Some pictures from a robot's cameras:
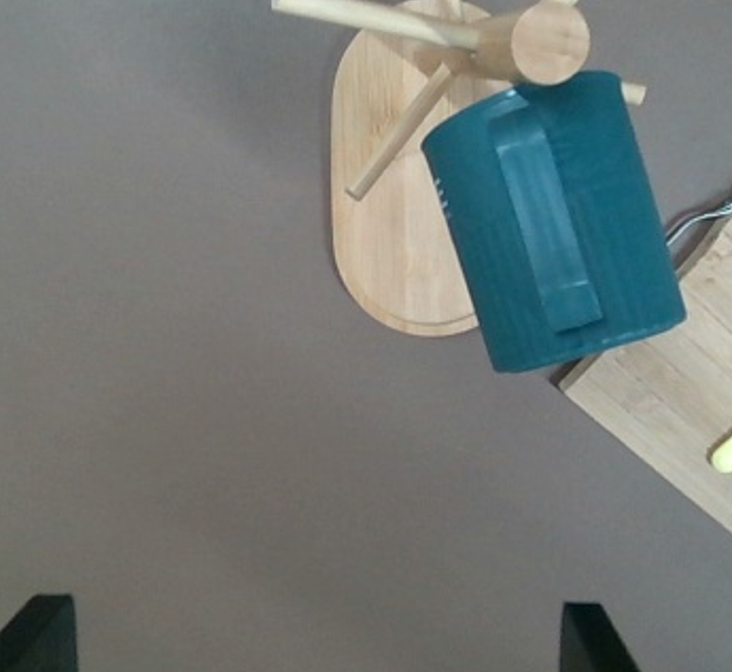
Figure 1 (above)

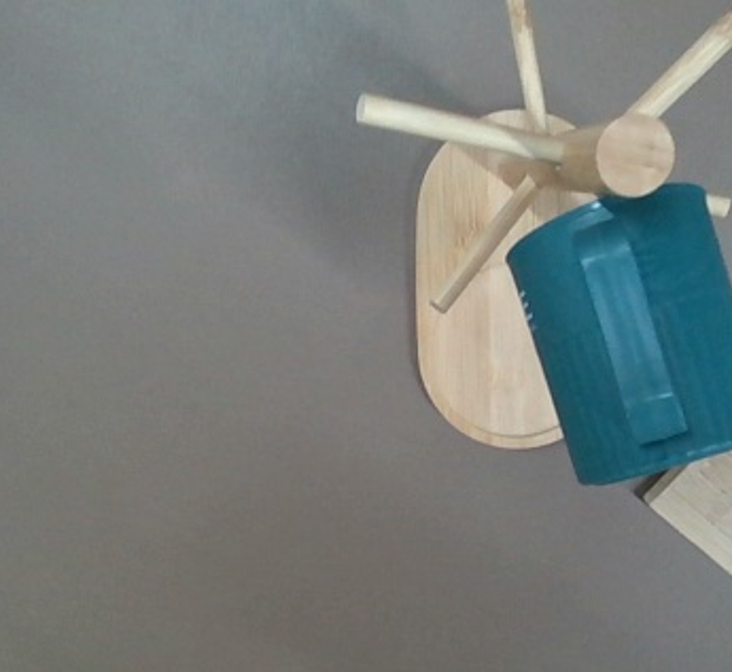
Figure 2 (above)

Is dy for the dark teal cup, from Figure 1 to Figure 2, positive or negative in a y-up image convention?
Negative
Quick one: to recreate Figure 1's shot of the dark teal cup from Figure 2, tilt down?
Yes
